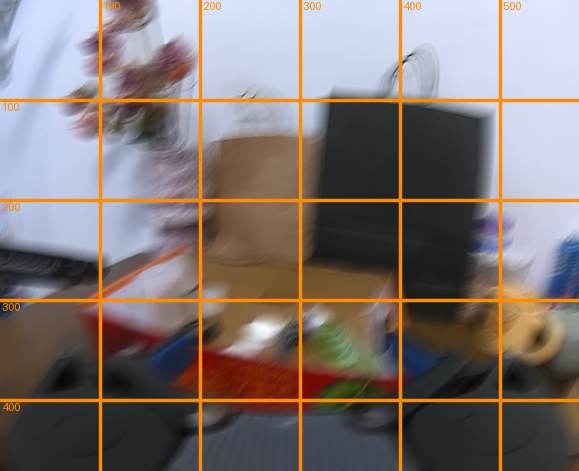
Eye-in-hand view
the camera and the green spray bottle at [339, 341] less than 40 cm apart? yes
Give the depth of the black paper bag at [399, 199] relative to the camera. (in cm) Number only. 39.4
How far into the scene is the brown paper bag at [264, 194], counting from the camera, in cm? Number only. 50.2
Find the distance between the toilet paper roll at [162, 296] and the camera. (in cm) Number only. 31.3
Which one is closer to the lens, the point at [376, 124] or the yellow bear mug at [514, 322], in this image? yellow bear mug at [514, 322]
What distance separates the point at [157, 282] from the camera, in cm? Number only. 31.1
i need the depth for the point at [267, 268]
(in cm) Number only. 43.9
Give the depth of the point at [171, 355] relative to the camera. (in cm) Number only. 10.1
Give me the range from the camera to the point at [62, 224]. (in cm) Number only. 83.6
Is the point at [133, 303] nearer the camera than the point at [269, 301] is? yes
